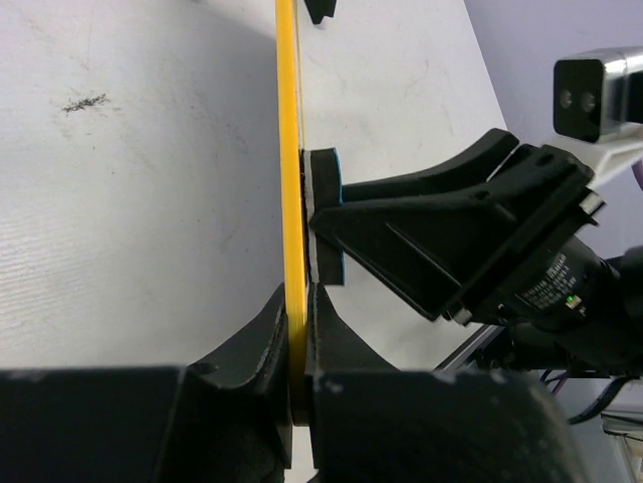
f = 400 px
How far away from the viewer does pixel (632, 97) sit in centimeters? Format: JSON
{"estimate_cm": 18.3}
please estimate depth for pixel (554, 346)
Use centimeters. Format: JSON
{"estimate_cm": 47.1}
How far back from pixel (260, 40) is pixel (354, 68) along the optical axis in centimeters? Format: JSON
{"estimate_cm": 8.5}
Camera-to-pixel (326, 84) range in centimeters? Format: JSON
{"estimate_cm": 39.8}
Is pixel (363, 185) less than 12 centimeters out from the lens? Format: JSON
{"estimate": false}
